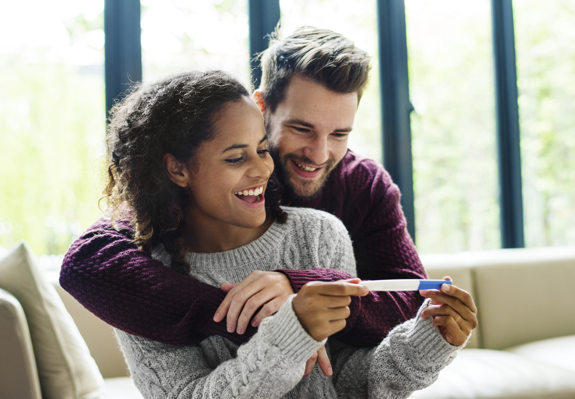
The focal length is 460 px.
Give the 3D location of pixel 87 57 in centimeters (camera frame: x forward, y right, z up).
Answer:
(221, -97, 69)

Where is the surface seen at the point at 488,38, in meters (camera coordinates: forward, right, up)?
(2.79, 1.23, 0.99)

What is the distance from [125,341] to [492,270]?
5.72 feet

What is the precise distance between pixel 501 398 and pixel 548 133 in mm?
1955

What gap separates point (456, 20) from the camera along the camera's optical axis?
2.78 meters

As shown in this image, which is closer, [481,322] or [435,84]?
[481,322]

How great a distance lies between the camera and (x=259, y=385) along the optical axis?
829mm

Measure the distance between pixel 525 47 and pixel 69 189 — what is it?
274 centimetres

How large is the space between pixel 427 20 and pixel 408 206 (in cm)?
111

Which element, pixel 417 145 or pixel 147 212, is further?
pixel 417 145

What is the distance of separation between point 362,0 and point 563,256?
1.72 m

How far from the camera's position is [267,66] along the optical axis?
1542 mm

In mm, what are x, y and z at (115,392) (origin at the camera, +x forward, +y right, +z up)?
(1526, -576, -646)

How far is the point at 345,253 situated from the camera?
1.20 metres

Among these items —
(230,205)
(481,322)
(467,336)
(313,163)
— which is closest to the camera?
(467,336)

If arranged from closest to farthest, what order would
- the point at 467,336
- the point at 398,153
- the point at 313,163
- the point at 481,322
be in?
the point at 467,336 < the point at 313,163 < the point at 481,322 < the point at 398,153

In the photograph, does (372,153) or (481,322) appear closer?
(481,322)

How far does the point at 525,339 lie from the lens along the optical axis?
6.94 feet

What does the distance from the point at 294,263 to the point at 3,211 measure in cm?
167

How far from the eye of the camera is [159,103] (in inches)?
43.4

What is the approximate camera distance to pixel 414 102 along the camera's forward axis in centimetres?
261

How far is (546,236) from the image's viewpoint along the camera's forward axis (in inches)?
115

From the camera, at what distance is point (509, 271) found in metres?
2.17
